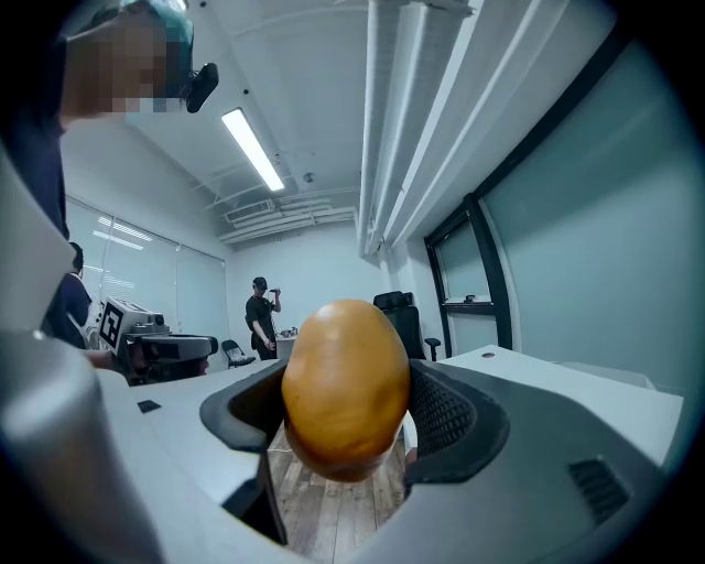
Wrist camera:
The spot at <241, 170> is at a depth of 2.11 metres.
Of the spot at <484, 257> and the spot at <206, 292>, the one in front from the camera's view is the spot at <484, 257>.
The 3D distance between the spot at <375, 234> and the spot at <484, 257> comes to 1.44 metres.
